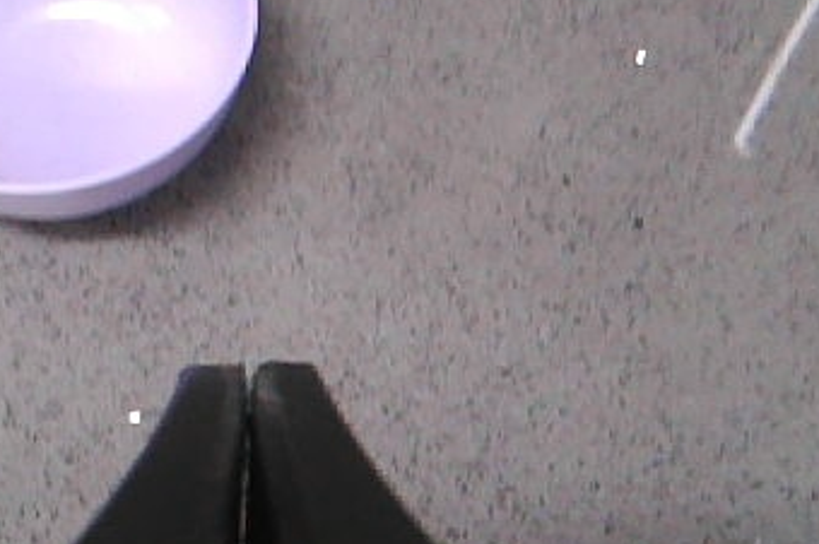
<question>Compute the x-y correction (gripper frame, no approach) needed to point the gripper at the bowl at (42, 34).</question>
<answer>2.7 inches left / 1.6 inches down.</answer>
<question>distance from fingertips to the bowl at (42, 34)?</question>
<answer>12.6 inches.</answer>
